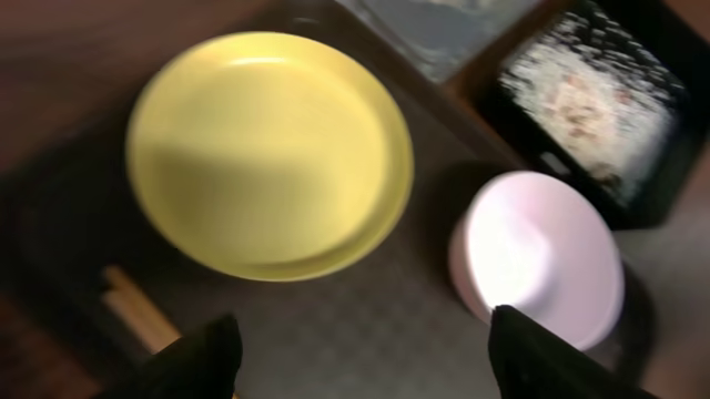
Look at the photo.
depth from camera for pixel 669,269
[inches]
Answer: Roughly 13.0 in from the viewpoint.
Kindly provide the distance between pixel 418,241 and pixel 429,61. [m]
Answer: 0.166 m or so.
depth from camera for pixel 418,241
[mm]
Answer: I'd estimate 271 mm.
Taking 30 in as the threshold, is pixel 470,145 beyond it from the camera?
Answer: No
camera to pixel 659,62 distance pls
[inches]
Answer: Estimated at 16.4 in.
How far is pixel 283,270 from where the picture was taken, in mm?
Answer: Maybe 233 mm.
